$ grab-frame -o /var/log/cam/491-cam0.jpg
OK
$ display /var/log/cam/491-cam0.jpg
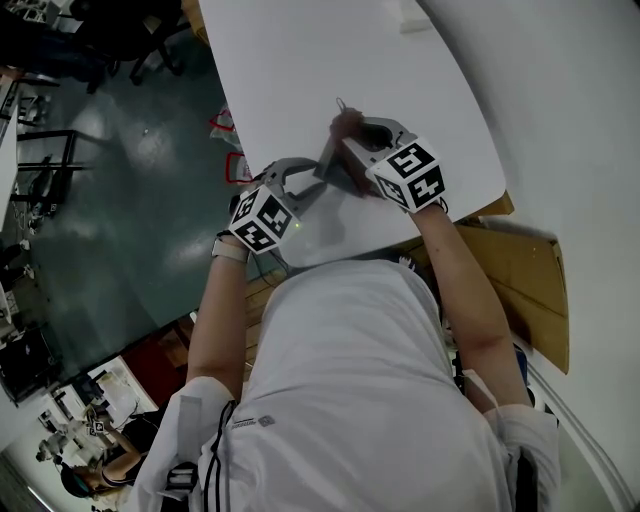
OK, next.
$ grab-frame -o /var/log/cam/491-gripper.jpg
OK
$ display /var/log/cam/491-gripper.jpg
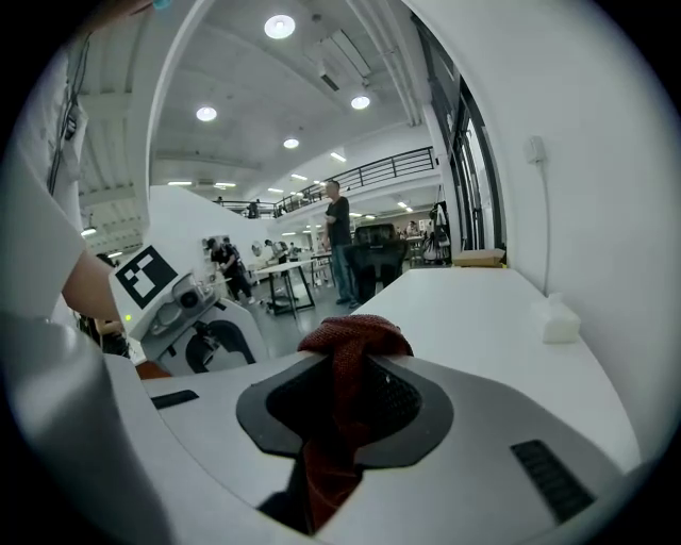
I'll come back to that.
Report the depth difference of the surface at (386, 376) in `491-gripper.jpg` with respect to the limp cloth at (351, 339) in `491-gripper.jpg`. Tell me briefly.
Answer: Depth difference is -2.1 centimetres.
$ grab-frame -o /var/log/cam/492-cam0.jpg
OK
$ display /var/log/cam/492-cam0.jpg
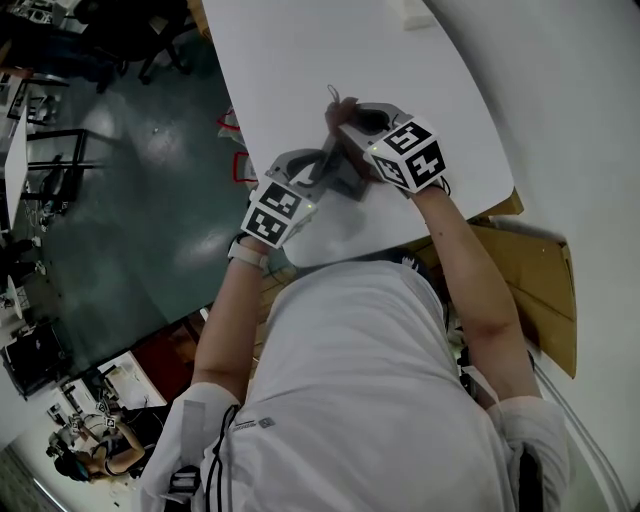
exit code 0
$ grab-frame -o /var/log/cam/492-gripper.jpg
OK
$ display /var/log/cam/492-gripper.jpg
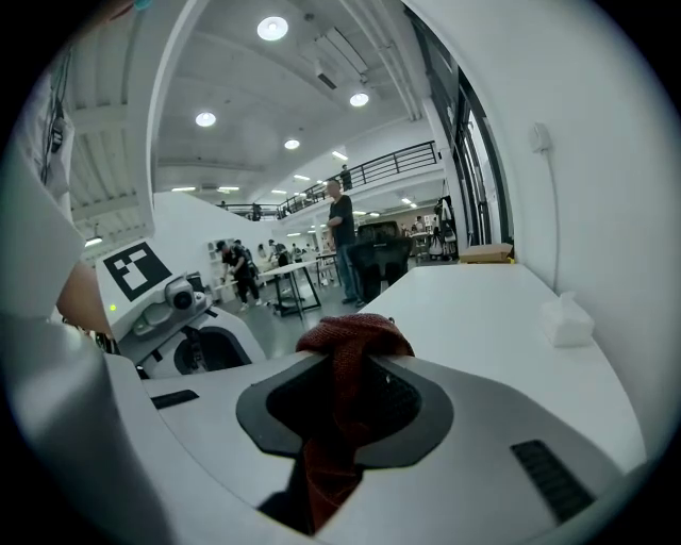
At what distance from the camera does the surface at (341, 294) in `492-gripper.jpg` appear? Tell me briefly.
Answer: About 323.1 centimetres.
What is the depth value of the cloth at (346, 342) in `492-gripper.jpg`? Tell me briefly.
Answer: Looks like 9.6 centimetres.
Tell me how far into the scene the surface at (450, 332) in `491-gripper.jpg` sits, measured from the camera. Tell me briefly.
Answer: Maybe 32.7 centimetres.
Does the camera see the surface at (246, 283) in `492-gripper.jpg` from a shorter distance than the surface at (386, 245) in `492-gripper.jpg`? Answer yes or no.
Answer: No
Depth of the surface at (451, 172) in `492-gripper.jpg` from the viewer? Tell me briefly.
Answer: It's roughly 336.4 centimetres from the lens.
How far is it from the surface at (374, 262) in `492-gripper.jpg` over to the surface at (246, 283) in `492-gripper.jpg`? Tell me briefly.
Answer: 340.0 centimetres
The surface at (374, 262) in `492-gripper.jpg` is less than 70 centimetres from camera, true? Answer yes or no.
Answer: No
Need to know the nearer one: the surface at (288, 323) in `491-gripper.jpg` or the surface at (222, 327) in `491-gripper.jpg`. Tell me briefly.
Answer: the surface at (222, 327) in `491-gripper.jpg`
